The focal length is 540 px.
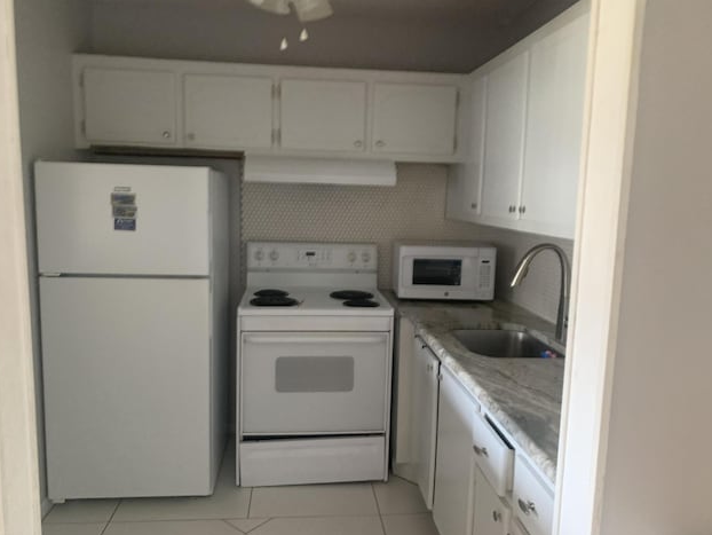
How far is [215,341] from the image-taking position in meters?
2.74

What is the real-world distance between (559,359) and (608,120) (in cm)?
146

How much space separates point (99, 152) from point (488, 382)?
8.28ft

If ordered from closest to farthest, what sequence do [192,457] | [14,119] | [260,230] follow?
[14,119] → [192,457] → [260,230]

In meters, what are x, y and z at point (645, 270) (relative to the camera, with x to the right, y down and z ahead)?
(0.45, 0.01, 0.85)

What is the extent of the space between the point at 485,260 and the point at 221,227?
1452 mm

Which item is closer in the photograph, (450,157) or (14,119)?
(14,119)

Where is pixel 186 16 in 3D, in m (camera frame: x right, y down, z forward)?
(-0.96, -1.42, 3.08)

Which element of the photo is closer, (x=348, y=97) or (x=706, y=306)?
(x=706, y=306)

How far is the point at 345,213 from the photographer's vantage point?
130 inches

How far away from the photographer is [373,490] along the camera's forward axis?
284 cm

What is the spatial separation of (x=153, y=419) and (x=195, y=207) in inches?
40.2

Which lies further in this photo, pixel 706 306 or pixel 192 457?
pixel 192 457

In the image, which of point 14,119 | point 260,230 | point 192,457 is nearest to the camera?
point 14,119

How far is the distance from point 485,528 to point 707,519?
2.88 feet

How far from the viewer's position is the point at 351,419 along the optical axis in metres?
2.82

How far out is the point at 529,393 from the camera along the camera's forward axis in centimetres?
168

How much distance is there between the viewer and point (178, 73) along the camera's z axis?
2786 mm

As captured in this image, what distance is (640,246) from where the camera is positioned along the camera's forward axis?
33.3 inches

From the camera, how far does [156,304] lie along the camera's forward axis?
8.19ft

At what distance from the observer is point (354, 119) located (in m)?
2.91

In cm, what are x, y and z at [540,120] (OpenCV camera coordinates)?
(68, -54, 201)

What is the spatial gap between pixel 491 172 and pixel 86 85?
2.07m
